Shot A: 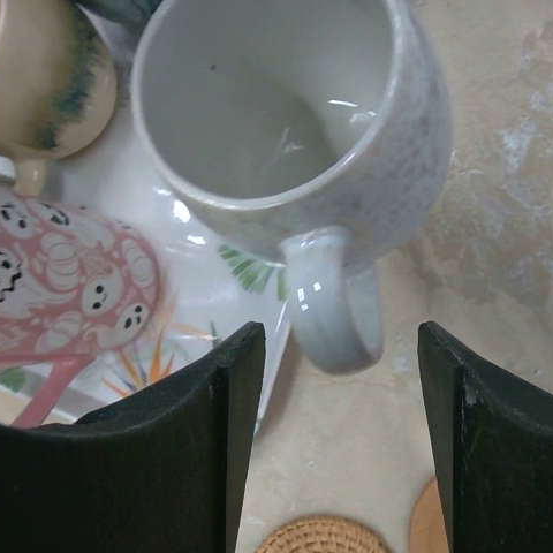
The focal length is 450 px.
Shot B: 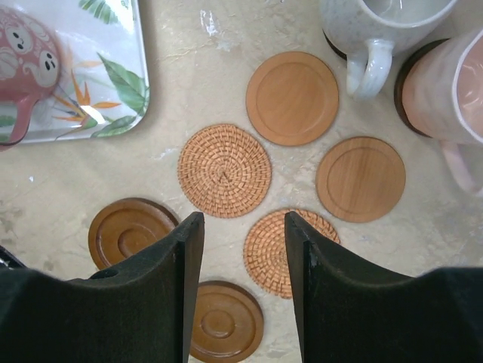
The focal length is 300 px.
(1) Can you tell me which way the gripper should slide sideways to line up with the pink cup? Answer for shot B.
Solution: Left
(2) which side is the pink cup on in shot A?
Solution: Left
